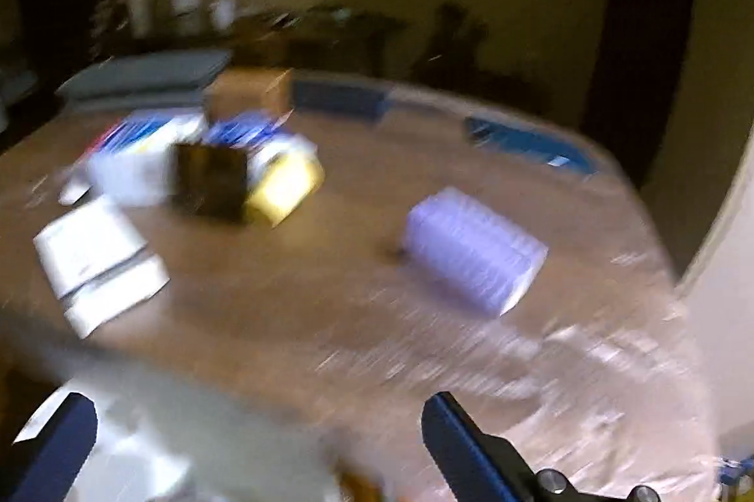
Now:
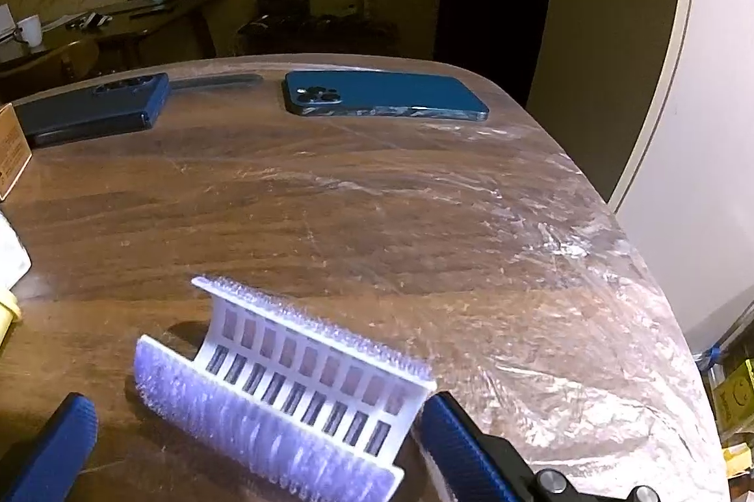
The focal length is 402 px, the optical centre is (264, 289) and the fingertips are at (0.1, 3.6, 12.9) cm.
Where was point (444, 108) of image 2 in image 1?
[568, 164]
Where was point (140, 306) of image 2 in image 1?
[386, 211]
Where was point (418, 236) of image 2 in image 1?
[536, 226]
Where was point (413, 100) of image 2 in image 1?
[547, 155]
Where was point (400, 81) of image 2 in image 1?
[543, 141]
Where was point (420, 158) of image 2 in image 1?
[544, 189]
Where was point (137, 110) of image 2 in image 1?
[369, 110]
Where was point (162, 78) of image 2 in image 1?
[386, 93]
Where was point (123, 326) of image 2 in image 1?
[372, 217]
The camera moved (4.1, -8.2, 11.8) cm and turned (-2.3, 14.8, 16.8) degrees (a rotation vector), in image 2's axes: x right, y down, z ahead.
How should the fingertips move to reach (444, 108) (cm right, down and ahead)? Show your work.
Match in image 1: (568, 164)
Lens distortion: too large to triangulate
Estimated depth ≈ 23.7 cm
Right of the camera ≈ 12.5 cm
Down from the camera ≈ -12.6 cm
From the fingertips = (right, down, depth) − fingertips = (12.5, -12.6, 23.7) − (0.1, 3.6, 12.9) = (12.4, -16.2, 10.8) cm
Between the fingers? no
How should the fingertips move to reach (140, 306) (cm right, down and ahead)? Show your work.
Match in image 1: (386, 211)
Lens distortion: small
Corrected for the turn = (386, 211) rotated by (2.3, -14.8, -16.8) degrees = (252, 181)
Shift in y = 181 − 306 = -125 px
Pixels from centre = 181 − 289 = -108 px
Depth = (focal length × move down − pixels from centre × move ahead) ÷ shift = (402 × (-8.2) − (-108) × 11.8) ÷ (-125) = (-3296.4 − (-1274.4)) ÷ (-125) = -2022 ÷ (-125) = 16.2 cm
Right of the camera ≈ -5.2 cm
Down from the camera ≈ 0.7 cm
From the fingertips = (right, down, depth) − fingertips = (-5.2, 0.7, 16.2) − (0.1, 3.6, 12.9) = (-5.3, -2.9, 3.3) cm
Between the fingers? no
